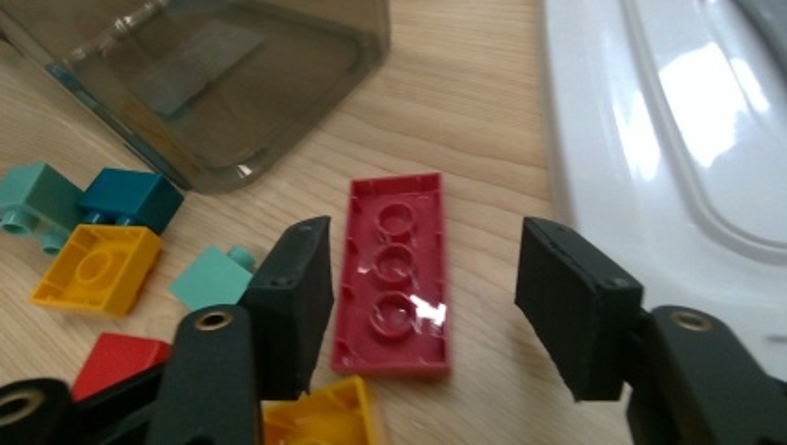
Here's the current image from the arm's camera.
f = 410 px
grip width for the dark red plate	31 mm
the white lid seen at (670, 151) to the dark red plate seen at (399, 273) dist	98 mm
the dark red plate depth from viewpoint	123 mm
